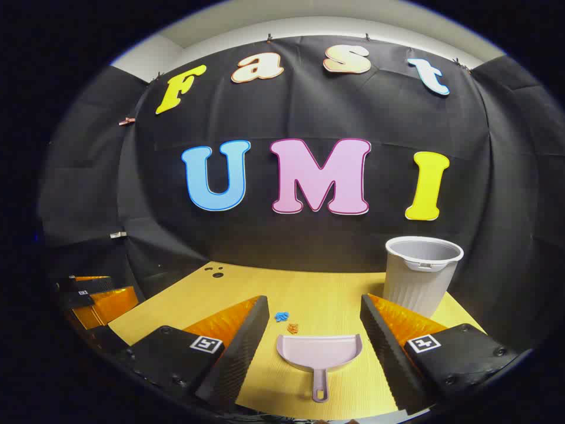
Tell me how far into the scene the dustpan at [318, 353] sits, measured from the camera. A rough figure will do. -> 33 centimeters.
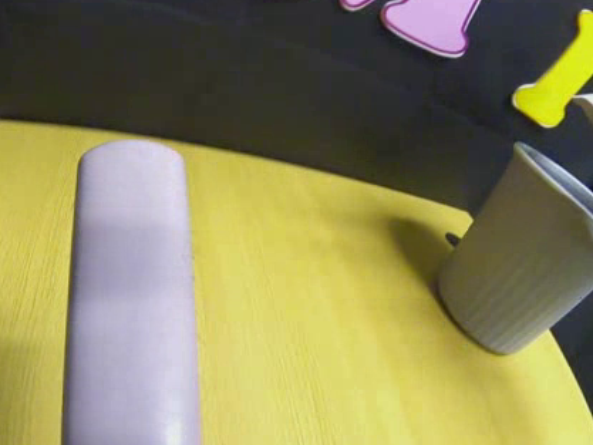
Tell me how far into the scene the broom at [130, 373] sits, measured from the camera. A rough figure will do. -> 10 centimeters.
